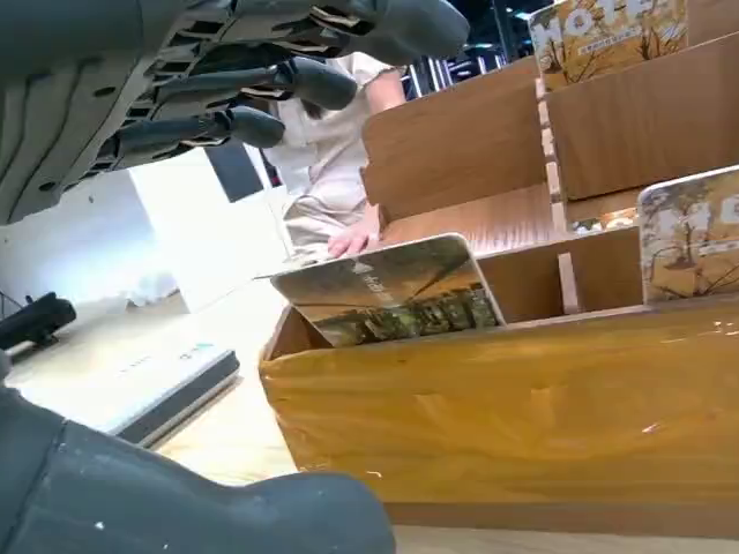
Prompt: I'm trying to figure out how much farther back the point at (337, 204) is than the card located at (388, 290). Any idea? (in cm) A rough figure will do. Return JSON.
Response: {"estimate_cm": 83}

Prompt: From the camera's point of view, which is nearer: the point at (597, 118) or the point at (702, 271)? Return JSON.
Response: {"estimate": "point at (702, 271)"}

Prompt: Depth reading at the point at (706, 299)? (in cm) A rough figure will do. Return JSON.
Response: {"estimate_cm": 12}

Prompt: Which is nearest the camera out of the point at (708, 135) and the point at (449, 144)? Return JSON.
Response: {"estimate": "point at (708, 135)"}

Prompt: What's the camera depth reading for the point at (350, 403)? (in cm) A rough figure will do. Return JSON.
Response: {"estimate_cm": 16}

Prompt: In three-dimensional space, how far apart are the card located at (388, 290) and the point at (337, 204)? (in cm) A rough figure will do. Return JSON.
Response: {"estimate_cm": 85}

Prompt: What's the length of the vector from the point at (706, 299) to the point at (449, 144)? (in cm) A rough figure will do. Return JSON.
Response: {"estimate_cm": 17}

